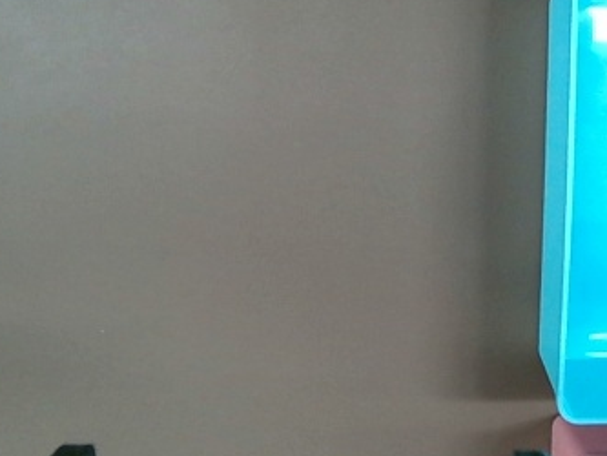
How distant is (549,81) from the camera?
20.66 inches

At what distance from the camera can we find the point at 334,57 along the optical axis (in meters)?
0.548

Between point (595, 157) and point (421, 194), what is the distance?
13.9 centimetres

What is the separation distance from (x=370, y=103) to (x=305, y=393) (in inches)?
9.64

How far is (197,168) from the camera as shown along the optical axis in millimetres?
572

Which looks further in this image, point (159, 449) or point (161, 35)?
point (159, 449)

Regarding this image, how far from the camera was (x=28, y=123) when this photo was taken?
58.0 cm

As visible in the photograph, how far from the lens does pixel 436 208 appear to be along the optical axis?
21.99 inches

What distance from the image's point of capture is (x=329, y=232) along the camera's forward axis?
0.570 metres

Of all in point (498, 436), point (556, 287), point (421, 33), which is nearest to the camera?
point (556, 287)

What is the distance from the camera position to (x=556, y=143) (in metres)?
0.497

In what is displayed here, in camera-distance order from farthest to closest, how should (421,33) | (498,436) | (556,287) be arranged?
(498,436) → (421,33) → (556,287)

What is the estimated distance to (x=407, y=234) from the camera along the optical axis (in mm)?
564

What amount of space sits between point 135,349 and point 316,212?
19.1 cm

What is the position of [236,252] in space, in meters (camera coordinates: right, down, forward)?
(-0.054, 0.020, 0.580)

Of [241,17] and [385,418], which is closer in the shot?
[241,17]

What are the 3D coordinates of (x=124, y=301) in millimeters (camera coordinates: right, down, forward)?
(-146, 61, 596)

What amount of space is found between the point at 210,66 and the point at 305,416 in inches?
11.70

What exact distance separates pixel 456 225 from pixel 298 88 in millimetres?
166

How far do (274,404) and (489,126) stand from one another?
0.288 metres

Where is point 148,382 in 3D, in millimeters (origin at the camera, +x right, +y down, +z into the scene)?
(-129, 129, 605)

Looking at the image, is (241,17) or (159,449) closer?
(241,17)

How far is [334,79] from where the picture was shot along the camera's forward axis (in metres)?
0.550
